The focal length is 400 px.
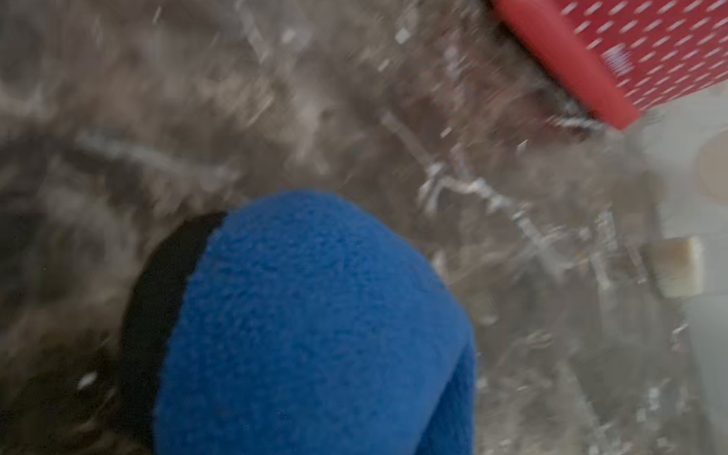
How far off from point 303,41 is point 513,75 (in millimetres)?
226

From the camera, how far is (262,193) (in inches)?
5.56

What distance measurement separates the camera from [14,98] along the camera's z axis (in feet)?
0.305

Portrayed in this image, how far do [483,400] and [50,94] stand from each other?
0.709 feet

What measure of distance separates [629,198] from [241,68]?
52.9 cm

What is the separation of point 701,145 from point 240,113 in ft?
2.407

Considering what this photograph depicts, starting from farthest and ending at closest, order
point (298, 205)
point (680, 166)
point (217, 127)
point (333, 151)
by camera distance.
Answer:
point (680, 166), point (333, 151), point (217, 127), point (298, 205)

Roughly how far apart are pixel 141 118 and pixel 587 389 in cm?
32.9

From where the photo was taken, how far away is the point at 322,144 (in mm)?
167

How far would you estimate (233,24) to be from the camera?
14.6 cm

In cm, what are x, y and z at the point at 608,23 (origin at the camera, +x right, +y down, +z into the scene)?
(18.2, -14.5, 31.5)

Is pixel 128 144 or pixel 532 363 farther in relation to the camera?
pixel 532 363

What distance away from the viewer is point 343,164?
0.174 m

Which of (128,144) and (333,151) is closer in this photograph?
(128,144)

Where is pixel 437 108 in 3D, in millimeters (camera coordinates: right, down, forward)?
(42, -66, 241)

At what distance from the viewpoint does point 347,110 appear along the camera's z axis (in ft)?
0.601

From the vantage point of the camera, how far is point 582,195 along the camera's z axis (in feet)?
1.301

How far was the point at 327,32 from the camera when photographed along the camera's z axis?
18.3 cm

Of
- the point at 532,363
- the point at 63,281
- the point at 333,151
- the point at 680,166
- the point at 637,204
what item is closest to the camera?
the point at 63,281

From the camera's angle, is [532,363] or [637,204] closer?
[532,363]

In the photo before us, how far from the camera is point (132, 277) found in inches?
4.17

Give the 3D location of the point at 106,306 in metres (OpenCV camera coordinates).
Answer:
(-0.067, 0.019, 0.100)

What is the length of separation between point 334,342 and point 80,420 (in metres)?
0.076
